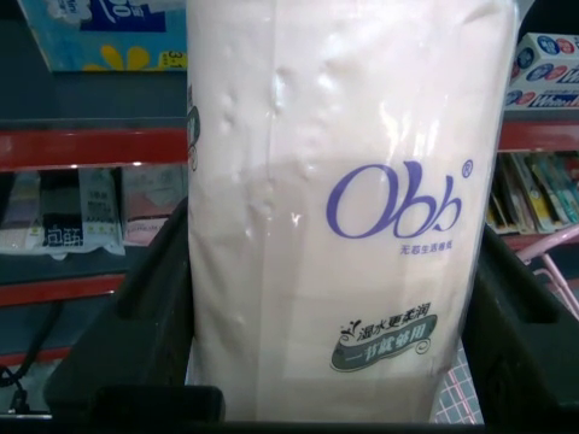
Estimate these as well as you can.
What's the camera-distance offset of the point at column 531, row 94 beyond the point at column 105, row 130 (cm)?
8.2 cm
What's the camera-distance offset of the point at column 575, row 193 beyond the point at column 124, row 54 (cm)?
63.6 cm
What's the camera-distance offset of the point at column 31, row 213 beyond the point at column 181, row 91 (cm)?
29.3 cm
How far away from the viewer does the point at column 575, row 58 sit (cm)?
40.7 cm
